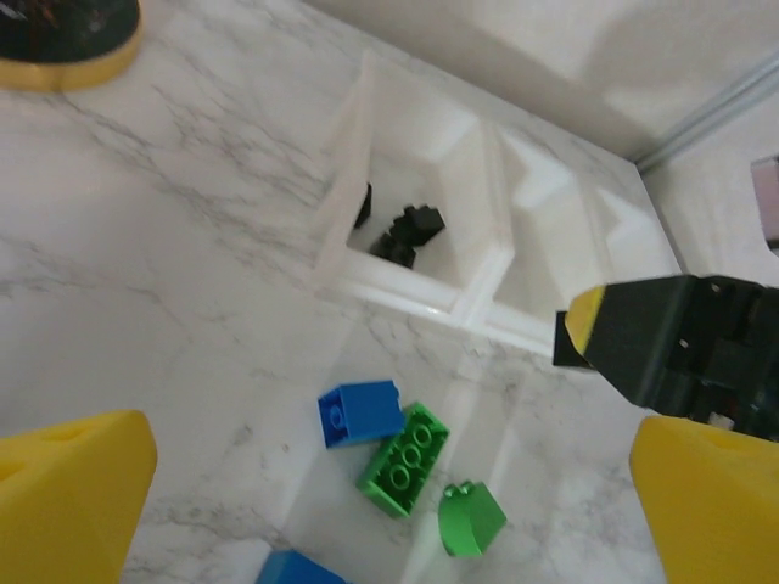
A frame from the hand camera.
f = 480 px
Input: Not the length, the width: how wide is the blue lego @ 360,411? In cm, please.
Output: The true width of the blue lego @ 360,411 is 3.5 centimetres.
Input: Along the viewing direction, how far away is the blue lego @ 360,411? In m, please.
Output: The blue lego @ 360,411 lies at roughly 0.276 metres from the camera.
